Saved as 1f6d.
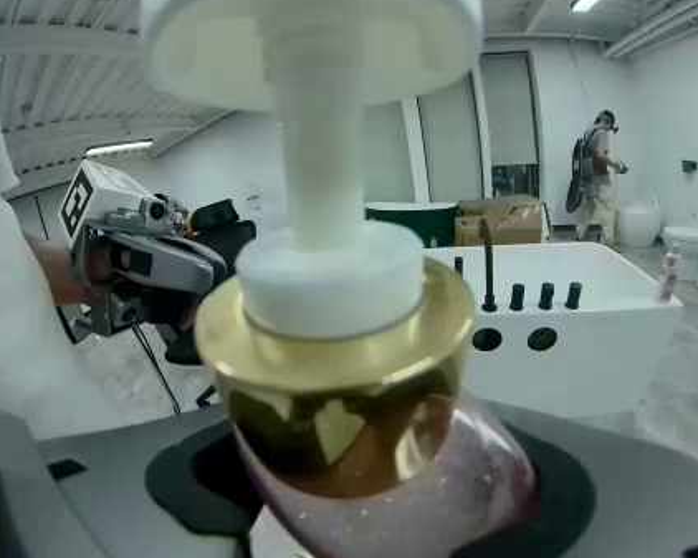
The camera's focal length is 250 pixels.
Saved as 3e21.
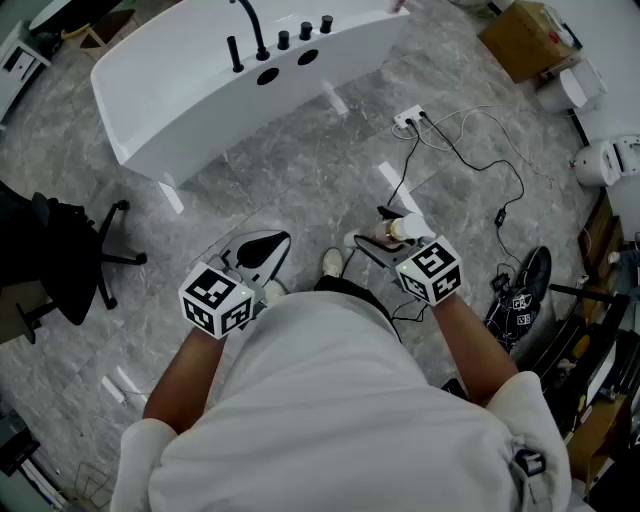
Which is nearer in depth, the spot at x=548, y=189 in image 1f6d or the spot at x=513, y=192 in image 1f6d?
the spot at x=548, y=189 in image 1f6d
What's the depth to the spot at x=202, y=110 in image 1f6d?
roughly 3.67 metres
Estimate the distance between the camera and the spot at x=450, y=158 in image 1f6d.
roughly 3.19 metres
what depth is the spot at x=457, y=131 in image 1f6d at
roughly 3.01 metres
